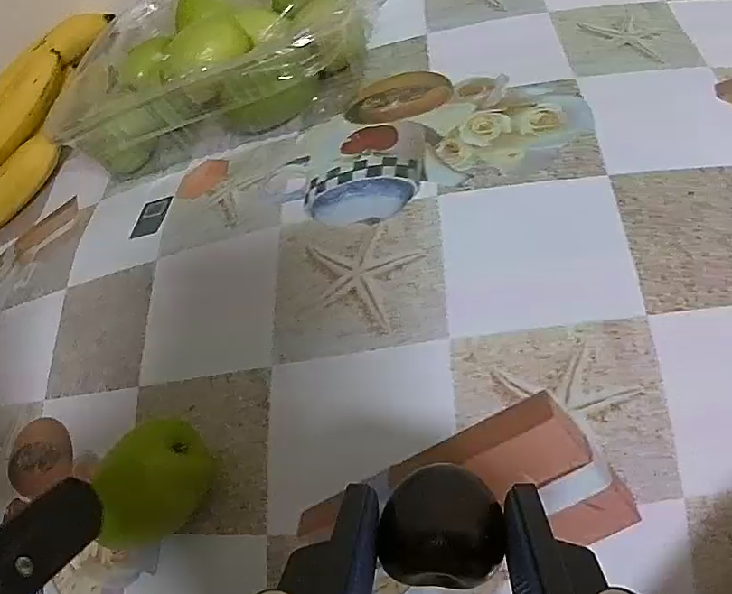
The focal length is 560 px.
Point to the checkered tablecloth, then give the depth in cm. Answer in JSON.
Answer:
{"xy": [529, 245], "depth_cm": 18.9}

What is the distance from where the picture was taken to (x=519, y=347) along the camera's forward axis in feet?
0.565

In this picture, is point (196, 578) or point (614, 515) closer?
point (614, 515)

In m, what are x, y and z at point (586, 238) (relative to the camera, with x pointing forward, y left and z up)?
(0.184, -0.077, 0.022)

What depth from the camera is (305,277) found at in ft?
0.701

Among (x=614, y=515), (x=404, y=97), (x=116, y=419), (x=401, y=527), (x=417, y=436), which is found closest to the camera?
(x=401, y=527)

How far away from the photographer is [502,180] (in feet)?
0.678

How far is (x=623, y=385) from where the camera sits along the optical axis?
15.5 cm

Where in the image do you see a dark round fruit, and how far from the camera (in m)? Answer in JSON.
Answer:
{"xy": [443, 538], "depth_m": 0.106}

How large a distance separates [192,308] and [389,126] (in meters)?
0.117

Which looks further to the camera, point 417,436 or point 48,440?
point 48,440

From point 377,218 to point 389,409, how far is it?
0.256 feet

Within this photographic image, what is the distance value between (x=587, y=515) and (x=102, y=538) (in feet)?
0.521

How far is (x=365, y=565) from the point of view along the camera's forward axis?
9.3 cm

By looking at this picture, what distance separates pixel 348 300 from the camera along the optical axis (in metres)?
0.203

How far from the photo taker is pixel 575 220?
0.188m

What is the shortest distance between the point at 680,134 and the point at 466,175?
0.090 m

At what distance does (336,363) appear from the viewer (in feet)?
0.629

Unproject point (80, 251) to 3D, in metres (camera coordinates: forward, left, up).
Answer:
(0.279, 0.159, 0.029)
